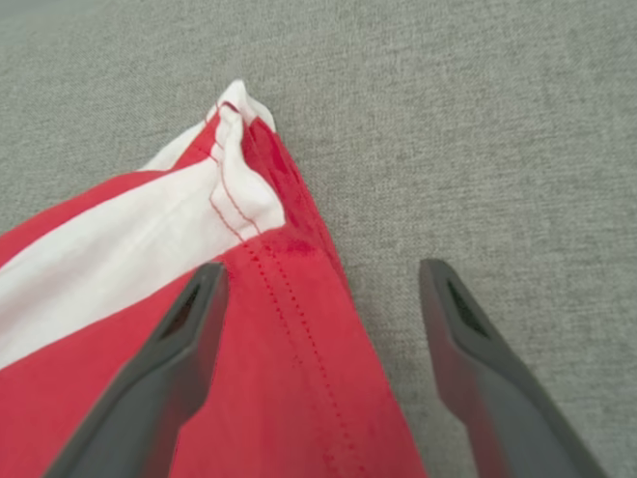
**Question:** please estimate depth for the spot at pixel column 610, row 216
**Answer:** The spot at pixel column 610, row 216 has a depth from the camera of 12.2 centimeters.

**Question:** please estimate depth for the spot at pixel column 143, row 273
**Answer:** The spot at pixel column 143, row 273 has a depth from the camera of 13.7 centimeters.

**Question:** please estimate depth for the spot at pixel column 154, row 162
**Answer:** The spot at pixel column 154, row 162 has a depth from the camera of 15.8 centimeters.

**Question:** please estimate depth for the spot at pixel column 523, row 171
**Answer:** The spot at pixel column 523, row 171 has a depth from the camera of 13.2 centimeters.

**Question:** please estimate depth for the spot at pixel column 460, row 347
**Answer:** The spot at pixel column 460, row 347 has a depth from the camera of 8.4 centimeters.

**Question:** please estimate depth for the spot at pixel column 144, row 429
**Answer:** The spot at pixel column 144, row 429 has a depth from the camera of 6.7 centimeters.

